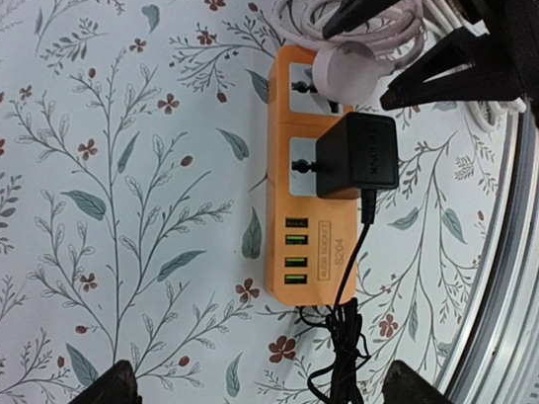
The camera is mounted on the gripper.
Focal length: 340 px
(1) Robot self-check: advance 10 cm in gripper direction; still short of the black adapter @ (357,150)? Write 1 for yes and 0 for no.
Solution: 0
(2) Would you say the black adapter @ (357,150) is left or right of the gripper?
Solution: right
(3) In the hand cam, gripper up or down to aim squarely at the black adapter @ (357,150)?
Solution: up
